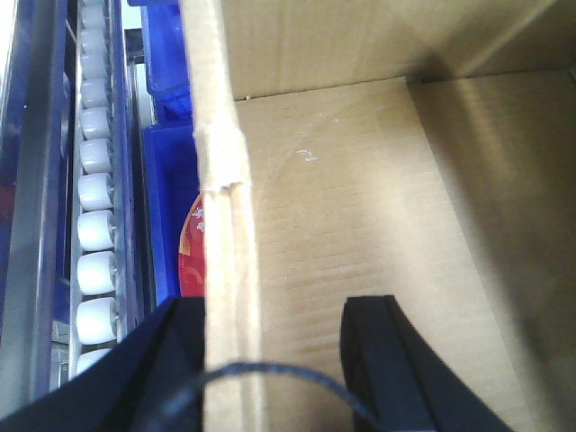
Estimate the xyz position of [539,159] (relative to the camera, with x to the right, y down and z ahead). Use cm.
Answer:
(19.6, -2.8, 33.3)

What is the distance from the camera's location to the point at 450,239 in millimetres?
306

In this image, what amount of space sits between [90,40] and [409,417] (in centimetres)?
48.8

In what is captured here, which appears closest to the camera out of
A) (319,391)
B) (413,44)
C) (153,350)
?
(153,350)

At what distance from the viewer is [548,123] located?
0.34 meters

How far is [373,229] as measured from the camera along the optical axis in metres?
0.31

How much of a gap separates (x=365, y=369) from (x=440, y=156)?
277 mm

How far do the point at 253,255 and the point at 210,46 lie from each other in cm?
6.1

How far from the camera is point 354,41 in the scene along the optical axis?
30.0 cm

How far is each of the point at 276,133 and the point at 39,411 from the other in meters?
0.28

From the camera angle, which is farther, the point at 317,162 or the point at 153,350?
the point at 317,162

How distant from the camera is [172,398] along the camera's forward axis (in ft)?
0.26

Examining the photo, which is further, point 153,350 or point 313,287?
point 313,287

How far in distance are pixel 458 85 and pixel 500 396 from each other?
230 millimetres

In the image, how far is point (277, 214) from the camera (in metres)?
0.31

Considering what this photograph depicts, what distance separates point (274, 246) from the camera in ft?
0.99

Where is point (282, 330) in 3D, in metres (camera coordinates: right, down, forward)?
(0.003, 0.084, 0.279)

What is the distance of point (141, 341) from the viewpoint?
0.09 metres

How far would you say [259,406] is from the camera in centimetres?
8.5

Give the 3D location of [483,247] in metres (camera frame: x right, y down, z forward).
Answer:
(0.141, 0.035, 0.306)

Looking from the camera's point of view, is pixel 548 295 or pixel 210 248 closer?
pixel 210 248

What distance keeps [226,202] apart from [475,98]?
0.31 metres

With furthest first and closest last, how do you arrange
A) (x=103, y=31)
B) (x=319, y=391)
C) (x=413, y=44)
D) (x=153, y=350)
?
(x=103, y=31)
(x=413, y=44)
(x=319, y=391)
(x=153, y=350)
